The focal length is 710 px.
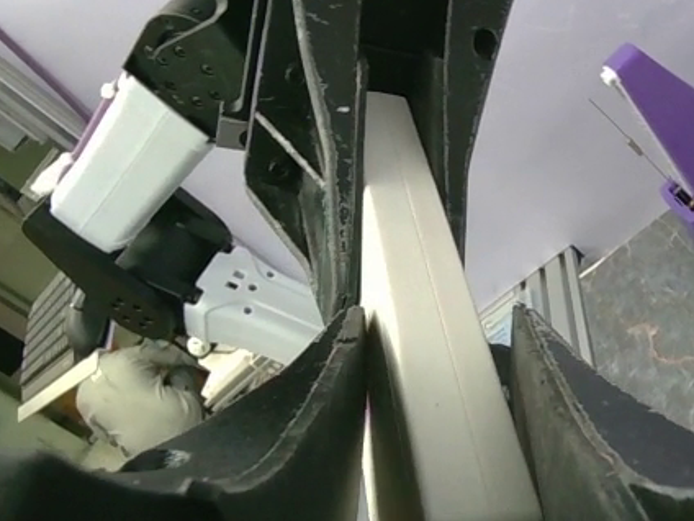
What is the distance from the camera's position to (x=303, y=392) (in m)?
0.10

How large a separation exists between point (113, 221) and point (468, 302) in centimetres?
37.6

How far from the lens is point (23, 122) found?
0.80m

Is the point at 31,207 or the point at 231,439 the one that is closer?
the point at 231,439

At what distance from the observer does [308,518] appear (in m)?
0.09

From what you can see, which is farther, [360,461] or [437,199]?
[437,199]

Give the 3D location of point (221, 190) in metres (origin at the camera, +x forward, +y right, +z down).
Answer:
(0.800, -0.133, -0.077)

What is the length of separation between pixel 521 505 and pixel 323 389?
0.112ft

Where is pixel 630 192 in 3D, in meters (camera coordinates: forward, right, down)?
(0.750, 0.317, -0.076)

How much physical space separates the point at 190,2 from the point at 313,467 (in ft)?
0.90

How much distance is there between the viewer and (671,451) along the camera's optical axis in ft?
0.23

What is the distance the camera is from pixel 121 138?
15.91 inches

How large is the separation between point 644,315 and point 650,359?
0.06m

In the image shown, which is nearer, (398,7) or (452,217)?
(452,217)

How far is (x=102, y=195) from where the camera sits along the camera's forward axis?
1.499ft

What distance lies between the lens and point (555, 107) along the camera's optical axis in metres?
0.71

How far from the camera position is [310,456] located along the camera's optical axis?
0.09 m

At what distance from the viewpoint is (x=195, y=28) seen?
30.7 centimetres

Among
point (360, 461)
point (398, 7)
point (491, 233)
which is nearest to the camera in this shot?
point (360, 461)

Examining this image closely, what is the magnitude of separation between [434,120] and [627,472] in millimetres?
136

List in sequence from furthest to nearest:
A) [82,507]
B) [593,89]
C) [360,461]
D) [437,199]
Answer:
[593,89] > [437,199] > [360,461] > [82,507]

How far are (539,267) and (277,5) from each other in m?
0.68

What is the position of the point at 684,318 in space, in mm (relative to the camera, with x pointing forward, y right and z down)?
(571, 289, 50)
